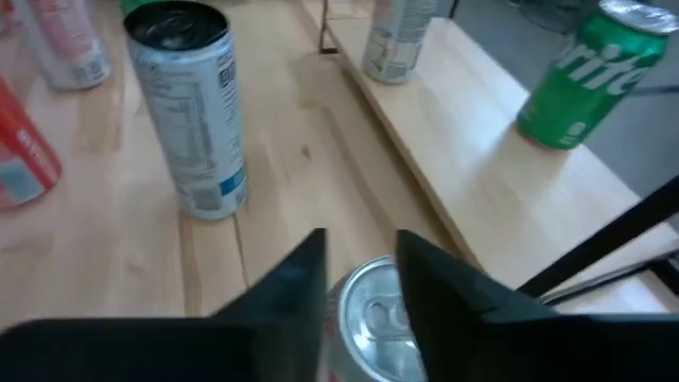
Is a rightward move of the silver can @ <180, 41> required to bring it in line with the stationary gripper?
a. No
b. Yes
b. Yes
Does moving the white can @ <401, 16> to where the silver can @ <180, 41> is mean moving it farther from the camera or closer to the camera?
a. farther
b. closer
b. closer
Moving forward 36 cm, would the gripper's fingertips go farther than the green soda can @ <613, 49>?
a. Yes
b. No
a. Yes
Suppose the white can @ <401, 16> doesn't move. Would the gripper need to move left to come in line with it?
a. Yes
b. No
b. No
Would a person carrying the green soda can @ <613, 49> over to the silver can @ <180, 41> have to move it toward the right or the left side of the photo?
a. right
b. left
b. left
